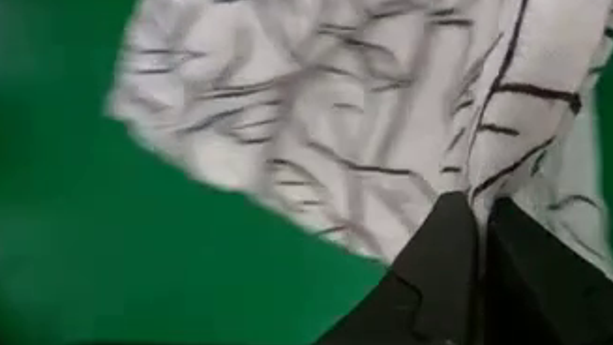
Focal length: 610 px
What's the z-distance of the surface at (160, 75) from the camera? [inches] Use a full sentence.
The camera sees the surface at (160, 75) at a depth of 10.0 in.
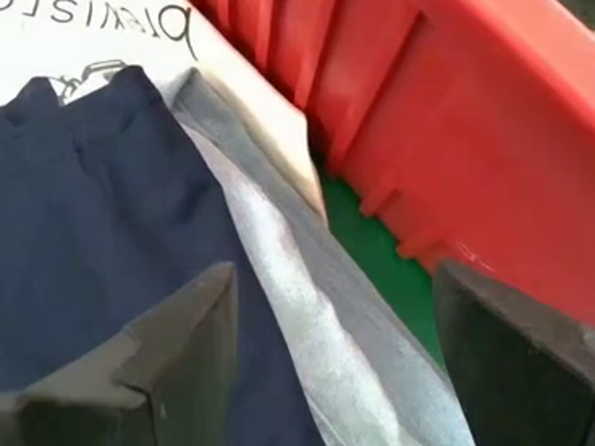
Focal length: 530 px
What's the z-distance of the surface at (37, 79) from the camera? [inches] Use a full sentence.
The camera sees the surface at (37, 79) at a depth of 10.4 in.
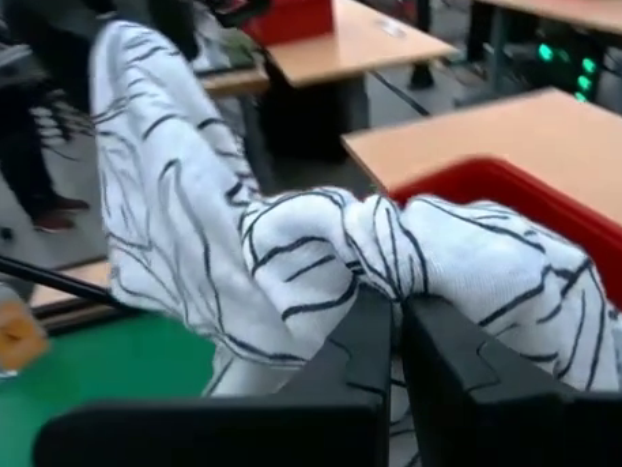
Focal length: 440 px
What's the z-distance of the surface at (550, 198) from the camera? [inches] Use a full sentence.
The camera sees the surface at (550, 198) at a depth of 22.1 in.
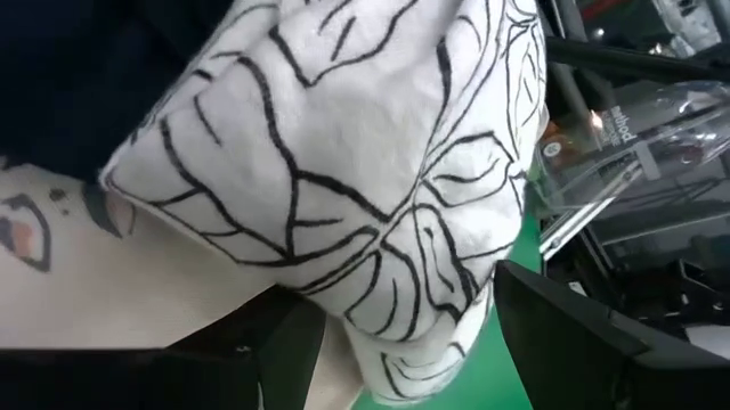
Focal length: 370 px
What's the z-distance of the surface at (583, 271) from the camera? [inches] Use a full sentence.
The camera sees the surface at (583, 271) at a depth of 20.2 in.
